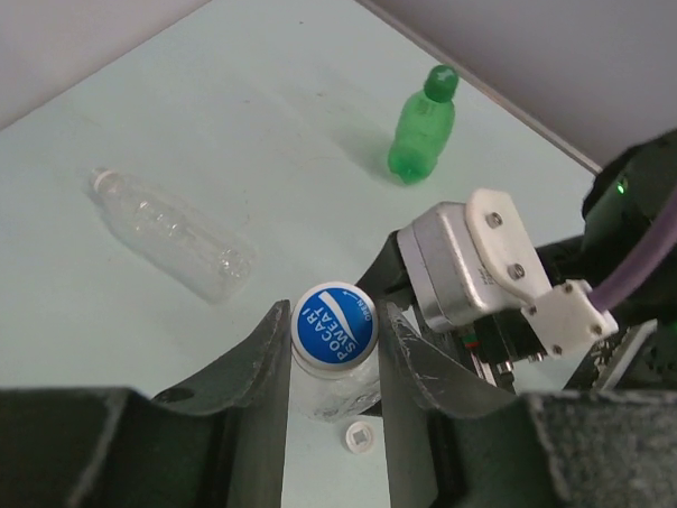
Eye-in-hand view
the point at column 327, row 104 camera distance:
596 millimetres
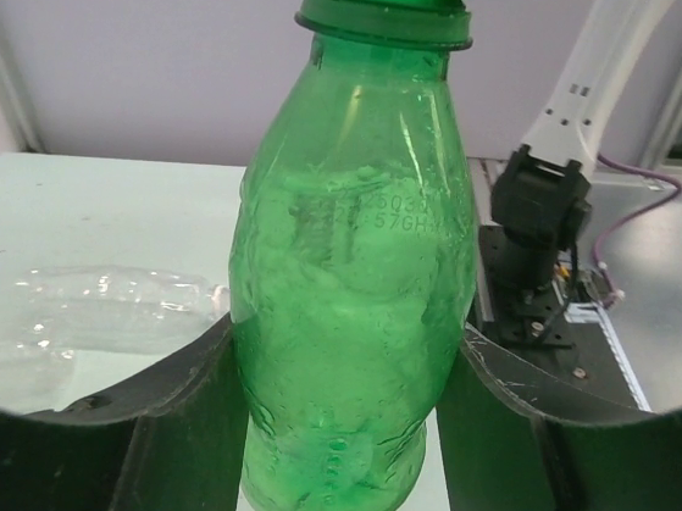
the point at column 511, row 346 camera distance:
447 millimetres
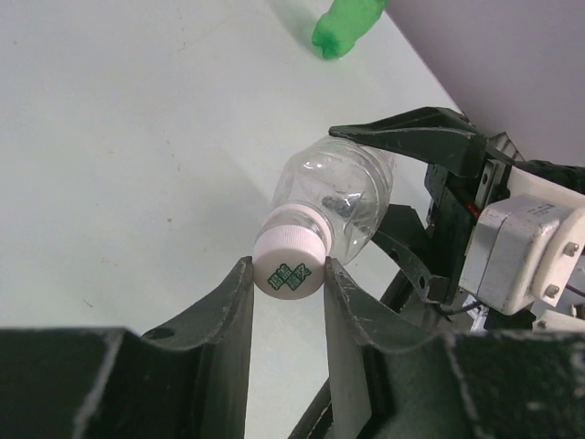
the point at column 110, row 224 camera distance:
336 millimetres
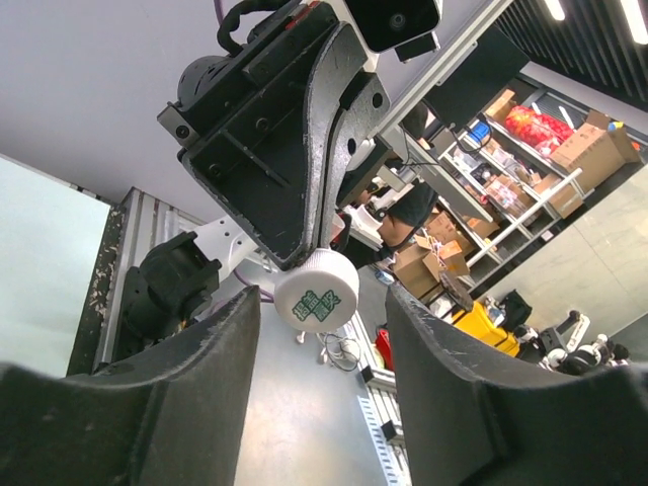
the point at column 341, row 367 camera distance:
773 millimetres
